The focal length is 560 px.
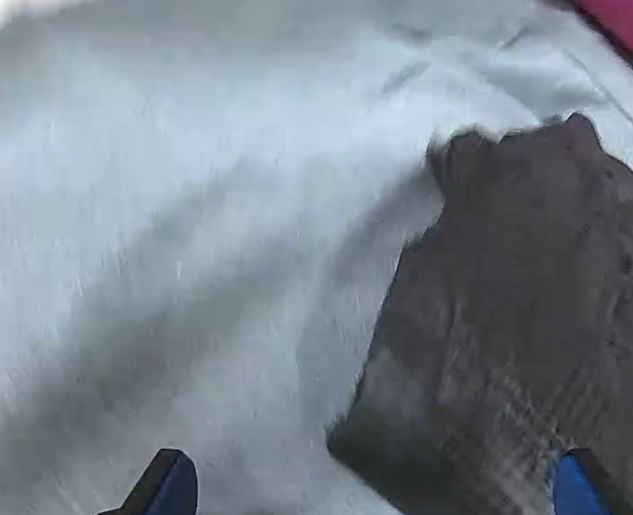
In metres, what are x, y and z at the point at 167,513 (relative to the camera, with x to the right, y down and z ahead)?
(-0.028, 0.045, 0.090)

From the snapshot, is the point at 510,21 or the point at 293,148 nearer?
the point at 293,148

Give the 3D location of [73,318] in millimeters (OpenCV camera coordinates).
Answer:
(-76, 18, 158)

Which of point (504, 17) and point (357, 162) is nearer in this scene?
point (357, 162)

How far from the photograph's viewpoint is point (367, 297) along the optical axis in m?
0.21

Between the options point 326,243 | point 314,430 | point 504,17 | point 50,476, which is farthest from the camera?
point 504,17

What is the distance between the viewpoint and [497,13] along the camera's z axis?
39.0 cm

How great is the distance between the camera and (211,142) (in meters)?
0.23

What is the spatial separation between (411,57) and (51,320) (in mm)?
276

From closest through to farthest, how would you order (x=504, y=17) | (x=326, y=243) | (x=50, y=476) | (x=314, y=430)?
(x=50, y=476)
(x=314, y=430)
(x=326, y=243)
(x=504, y=17)

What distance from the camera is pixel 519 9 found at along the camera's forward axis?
39.0cm

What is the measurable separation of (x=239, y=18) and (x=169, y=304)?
198 millimetres

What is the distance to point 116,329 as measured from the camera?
0.532 ft

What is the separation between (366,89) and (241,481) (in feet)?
0.73

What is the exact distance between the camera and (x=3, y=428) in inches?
5.16

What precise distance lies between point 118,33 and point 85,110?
6.3cm

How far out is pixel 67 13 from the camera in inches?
9.62

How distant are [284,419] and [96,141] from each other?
129 millimetres

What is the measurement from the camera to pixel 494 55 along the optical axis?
1.265ft

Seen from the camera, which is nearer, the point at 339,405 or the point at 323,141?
the point at 339,405

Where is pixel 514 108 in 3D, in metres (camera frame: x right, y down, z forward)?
(0.131, -0.102, 0.346)

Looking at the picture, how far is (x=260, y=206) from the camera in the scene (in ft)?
0.70

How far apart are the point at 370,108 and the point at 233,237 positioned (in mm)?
127
